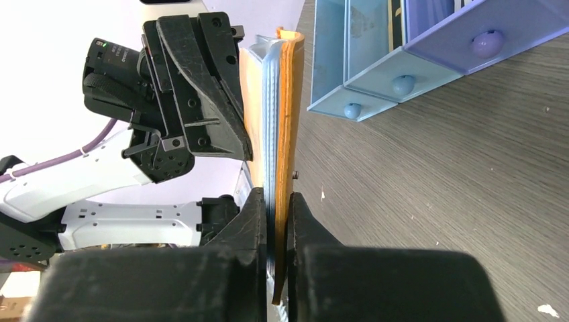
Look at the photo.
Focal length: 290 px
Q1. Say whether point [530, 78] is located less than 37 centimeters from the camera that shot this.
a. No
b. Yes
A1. b

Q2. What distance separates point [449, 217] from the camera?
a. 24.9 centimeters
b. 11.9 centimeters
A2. a

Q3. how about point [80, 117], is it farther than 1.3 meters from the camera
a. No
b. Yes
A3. a

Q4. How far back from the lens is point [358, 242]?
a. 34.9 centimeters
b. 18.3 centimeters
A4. a

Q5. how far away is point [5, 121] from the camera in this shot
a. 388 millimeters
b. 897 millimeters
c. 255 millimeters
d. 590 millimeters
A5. d

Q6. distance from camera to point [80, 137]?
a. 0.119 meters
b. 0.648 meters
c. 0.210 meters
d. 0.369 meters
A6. b

